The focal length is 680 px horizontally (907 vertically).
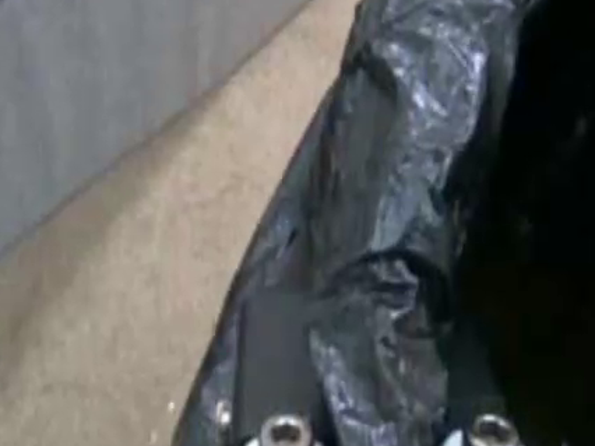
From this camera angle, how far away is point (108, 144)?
59.2cm

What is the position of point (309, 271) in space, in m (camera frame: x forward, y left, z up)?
(0.123, -0.002, -0.007)

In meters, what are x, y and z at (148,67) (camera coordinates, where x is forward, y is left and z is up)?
(0.586, 0.126, 0.099)

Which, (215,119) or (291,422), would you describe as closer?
(291,422)

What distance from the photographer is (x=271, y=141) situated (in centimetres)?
66.2

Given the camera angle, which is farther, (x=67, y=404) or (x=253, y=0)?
(x=253, y=0)

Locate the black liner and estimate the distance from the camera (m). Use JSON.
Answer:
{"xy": [394, 197], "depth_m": 0.121}

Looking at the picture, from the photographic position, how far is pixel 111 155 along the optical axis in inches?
23.65

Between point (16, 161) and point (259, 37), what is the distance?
0.286m

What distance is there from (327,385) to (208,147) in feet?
1.805

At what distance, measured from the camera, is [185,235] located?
589 mm

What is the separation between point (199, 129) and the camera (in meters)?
0.656

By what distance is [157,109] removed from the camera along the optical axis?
0.623m

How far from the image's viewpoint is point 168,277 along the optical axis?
56.4 cm

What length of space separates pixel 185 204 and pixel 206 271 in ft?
0.193

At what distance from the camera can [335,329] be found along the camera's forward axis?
113 mm

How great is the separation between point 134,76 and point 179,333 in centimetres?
16.9

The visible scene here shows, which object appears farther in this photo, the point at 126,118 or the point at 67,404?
the point at 126,118
